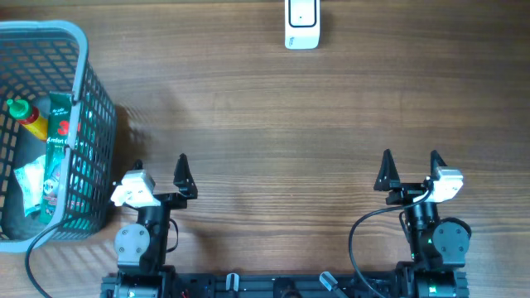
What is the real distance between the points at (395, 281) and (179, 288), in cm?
41.0
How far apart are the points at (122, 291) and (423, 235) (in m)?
0.51
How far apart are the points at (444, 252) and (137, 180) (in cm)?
56.8
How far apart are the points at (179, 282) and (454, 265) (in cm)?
48.9
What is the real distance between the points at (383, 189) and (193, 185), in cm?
36.1
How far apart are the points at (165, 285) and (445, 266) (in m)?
0.45
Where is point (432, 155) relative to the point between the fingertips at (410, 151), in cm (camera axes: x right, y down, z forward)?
4.7, 0.8, 0.7
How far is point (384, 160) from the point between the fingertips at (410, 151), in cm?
5.7
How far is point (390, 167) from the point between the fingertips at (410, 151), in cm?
7.6
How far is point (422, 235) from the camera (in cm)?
62.6
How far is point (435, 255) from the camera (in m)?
0.60
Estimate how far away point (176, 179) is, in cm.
68.8
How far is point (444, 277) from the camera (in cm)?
63.7
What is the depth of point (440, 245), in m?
0.58
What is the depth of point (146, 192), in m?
0.69
